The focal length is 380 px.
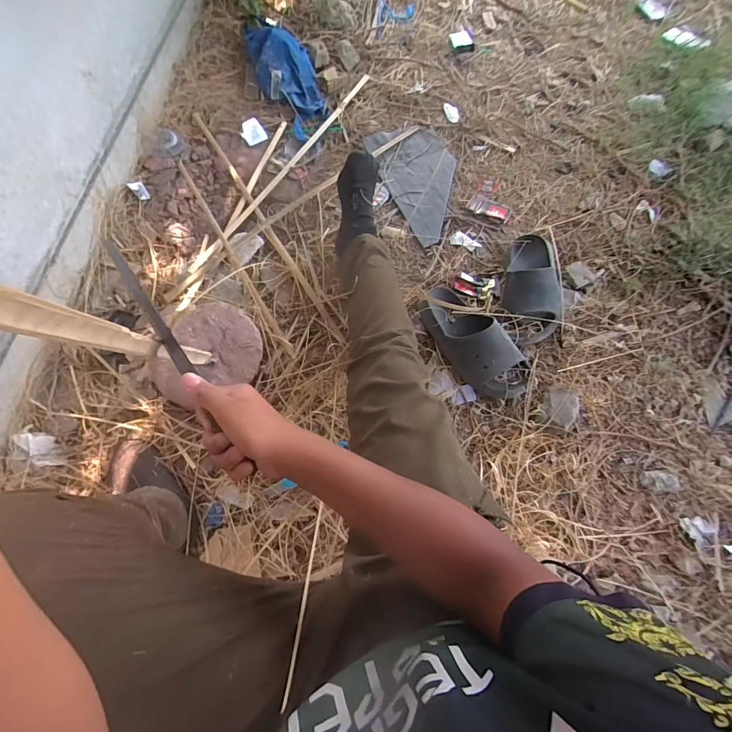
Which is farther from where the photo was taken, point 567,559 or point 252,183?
point 252,183

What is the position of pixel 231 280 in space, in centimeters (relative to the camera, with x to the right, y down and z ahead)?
(-31.3, -19.7, 88.6)

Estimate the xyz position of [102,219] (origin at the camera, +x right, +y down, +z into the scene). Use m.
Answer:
(-0.607, -0.336, 0.879)

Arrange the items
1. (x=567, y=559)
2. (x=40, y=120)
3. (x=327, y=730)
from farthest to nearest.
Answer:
(x=40, y=120) → (x=567, y=559) → (x=327, y=730)

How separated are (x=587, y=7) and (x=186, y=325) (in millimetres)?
1476

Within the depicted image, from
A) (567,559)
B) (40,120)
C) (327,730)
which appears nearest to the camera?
(327,730)

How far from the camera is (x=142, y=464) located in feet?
2.34

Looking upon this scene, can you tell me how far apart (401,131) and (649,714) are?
3.866 feet

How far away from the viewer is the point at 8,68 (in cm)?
63.6

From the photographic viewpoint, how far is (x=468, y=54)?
3.630 ft

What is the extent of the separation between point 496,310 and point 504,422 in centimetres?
25.4

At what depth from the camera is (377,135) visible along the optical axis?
3.390 ft

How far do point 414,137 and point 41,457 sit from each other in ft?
3.77

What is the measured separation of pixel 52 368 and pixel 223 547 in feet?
1.70

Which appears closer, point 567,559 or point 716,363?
point 567,559

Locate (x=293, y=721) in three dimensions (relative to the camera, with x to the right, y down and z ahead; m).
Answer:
(-0.056, 0.274, 0.295)

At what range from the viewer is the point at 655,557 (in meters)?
0.66

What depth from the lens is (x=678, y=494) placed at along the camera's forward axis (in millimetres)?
679

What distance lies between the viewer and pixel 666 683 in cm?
19.4

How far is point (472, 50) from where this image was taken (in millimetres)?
1095

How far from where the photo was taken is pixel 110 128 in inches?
34.64

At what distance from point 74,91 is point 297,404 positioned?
0.77 meters

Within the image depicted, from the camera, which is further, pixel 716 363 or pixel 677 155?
pixel 677 155
